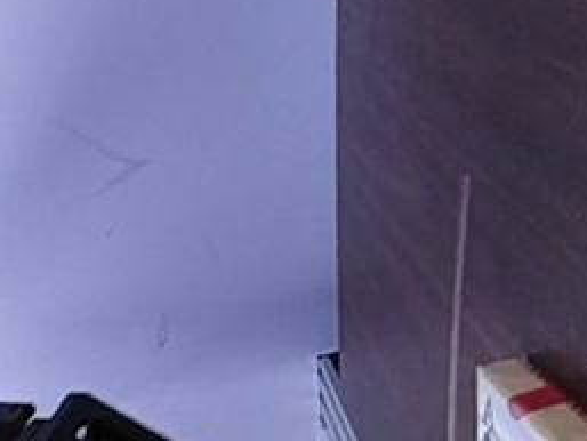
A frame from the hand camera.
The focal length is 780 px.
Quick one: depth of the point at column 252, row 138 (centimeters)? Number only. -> 58.8
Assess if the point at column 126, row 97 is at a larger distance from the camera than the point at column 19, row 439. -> Yes.
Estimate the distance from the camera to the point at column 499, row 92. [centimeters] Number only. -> 28.4
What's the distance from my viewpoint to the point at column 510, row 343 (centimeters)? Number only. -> 30.1
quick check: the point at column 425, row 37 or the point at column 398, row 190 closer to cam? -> point at column 425, row 37
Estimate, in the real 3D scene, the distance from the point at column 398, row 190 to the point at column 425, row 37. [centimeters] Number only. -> 10.0
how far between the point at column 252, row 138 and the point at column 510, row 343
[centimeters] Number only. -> 33.0
